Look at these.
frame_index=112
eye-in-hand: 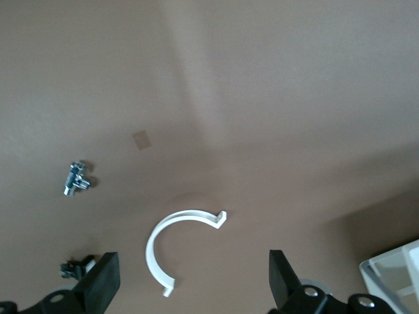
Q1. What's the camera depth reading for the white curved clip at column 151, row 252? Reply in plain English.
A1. 470 millimetres, roughly.

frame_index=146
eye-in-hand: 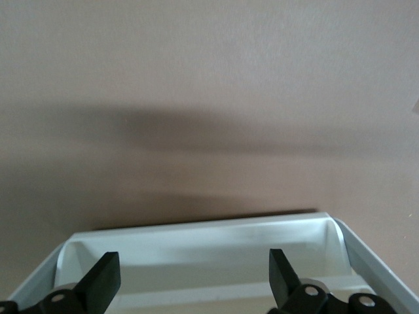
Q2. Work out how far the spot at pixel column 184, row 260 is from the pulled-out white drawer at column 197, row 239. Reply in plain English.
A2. About 27 millimetres, straight-line.

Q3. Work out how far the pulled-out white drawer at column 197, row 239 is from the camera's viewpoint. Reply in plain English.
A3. 236 millimetres from the camera.

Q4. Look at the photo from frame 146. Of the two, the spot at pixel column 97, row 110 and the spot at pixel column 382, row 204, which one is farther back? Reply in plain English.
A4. Looks like the spot at pixel column 382, row 204.

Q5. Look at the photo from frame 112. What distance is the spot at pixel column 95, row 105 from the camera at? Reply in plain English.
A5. 413 millimetres or so.

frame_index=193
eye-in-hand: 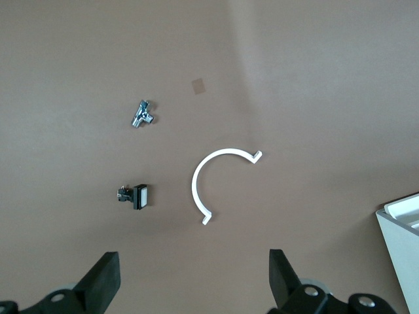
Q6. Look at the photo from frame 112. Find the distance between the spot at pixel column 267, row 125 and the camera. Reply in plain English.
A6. Roughly 426 millimetres.

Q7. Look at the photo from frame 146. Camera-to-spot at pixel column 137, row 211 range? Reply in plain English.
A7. It's 254 millimetres away.

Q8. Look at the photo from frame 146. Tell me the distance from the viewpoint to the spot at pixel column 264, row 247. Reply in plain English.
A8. About 237 millimetres from the camera.

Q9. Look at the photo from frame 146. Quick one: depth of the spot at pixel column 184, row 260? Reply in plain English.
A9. Depth: 242 millimetres.

